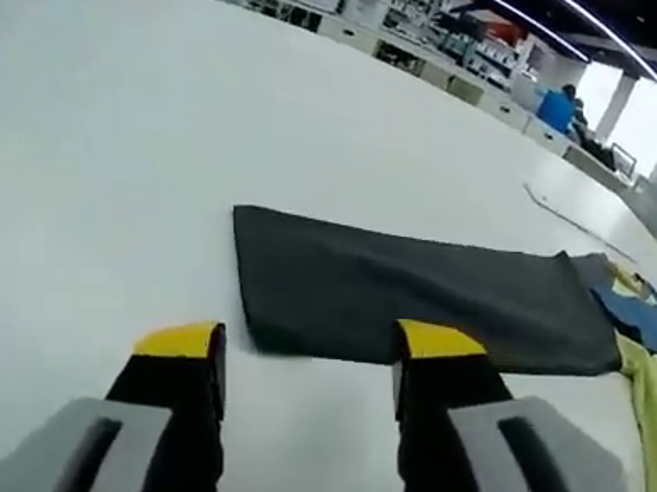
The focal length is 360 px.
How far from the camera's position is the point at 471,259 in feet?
0.817

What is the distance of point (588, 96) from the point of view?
15.716 ft

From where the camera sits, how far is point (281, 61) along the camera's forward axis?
492 mm

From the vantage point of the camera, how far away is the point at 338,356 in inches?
5.84

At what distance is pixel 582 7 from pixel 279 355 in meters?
6.052

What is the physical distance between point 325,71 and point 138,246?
500 mm

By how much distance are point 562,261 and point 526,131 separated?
224.5 cm

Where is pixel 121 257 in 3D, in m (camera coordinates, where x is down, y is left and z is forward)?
(0.009, 0.090, 0.138)

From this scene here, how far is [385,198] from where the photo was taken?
10.77 inches

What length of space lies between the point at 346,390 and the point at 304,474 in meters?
0.042

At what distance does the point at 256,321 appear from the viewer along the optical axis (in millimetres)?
144

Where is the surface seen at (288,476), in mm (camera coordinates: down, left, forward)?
(80, 12, 102)

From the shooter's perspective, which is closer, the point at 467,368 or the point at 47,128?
the point at 467,368

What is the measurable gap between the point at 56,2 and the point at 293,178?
617mm

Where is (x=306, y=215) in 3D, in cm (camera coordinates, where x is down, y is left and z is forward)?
(-1.9, 1.3, 21.7)

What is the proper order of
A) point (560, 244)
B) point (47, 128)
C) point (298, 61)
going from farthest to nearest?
point (298, 61), point (560, 244), point (47, 128)

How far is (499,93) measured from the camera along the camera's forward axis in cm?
232.0

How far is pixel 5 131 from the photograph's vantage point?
147 millimetres

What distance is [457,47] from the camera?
16.202 ft

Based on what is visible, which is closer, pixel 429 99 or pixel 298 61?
pixel 298 61

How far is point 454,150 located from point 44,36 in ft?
1.879

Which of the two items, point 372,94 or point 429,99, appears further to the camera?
point 429,99

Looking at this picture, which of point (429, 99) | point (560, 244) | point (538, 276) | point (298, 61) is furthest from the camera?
point (429, 99)
